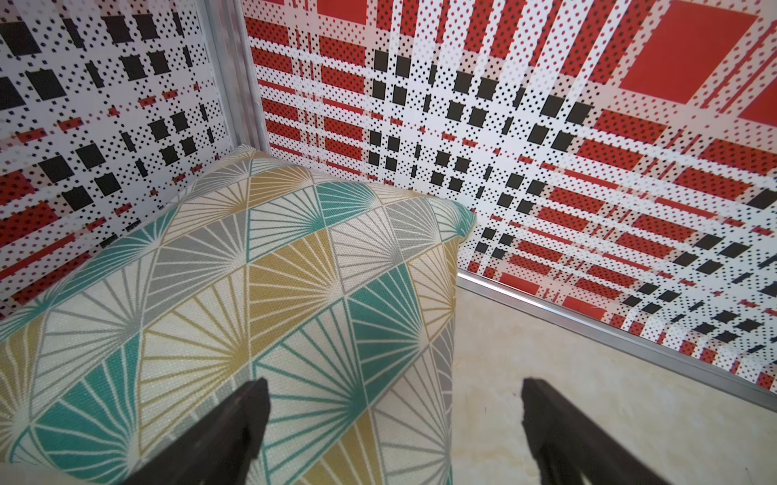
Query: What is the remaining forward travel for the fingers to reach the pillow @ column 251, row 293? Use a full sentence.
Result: Ignoring sideways offset, the pillow @ column 251, row 293 is ahead of the fingertips along the tool axis by 10.3 cm.
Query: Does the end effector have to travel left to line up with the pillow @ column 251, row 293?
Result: Yes
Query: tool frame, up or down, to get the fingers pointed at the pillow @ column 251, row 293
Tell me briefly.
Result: You'd move down.
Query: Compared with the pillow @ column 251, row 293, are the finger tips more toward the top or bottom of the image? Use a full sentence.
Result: The finger tips are closer to the bottom edge than the pillow @ column 251, row 293.
